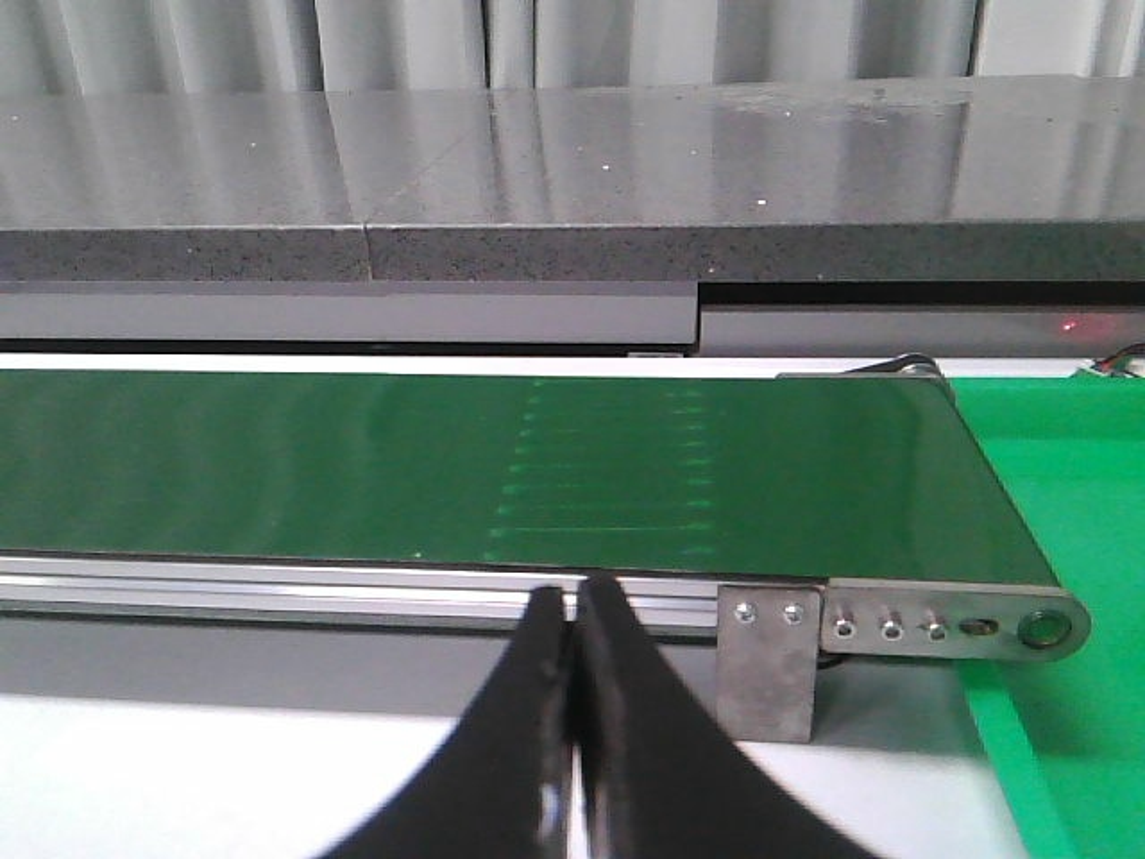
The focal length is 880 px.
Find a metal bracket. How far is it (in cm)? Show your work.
Pixel: (770, 625)
Edges: (718, 663), (816, 663)
Size in the image = 816 − 718 = 98 px
Physical size ≈ 3.3 cm
Depth = focal length × physical size / size in the image = 880 × 3.3 / 98 = 29.6 cm
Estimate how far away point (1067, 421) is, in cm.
48.3
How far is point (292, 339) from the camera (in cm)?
64.3
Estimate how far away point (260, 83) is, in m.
1.223
